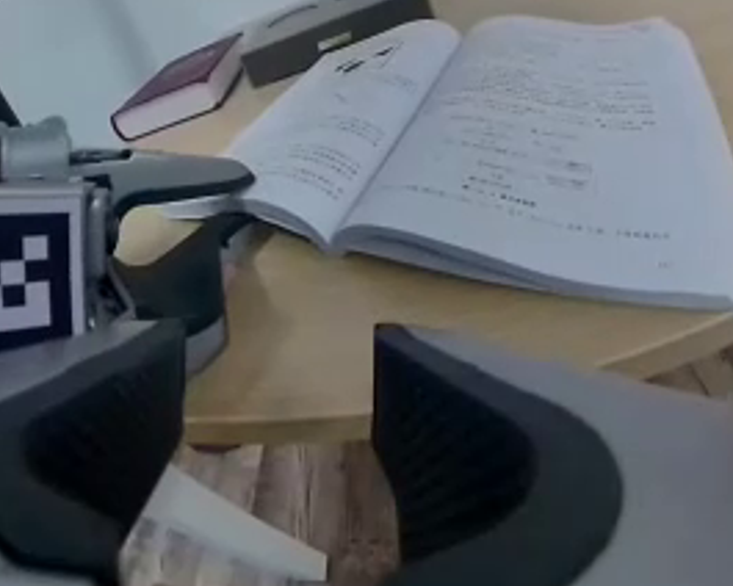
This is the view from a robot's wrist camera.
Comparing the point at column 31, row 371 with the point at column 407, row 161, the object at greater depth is the point at column 407, row 161.
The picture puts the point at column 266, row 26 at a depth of 488 millimetres.
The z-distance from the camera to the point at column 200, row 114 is 447 millimetres.
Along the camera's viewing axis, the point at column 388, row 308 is 192 millimetres out.
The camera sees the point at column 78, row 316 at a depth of 108 millimetres.
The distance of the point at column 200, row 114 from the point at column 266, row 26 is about 178 millimetres.
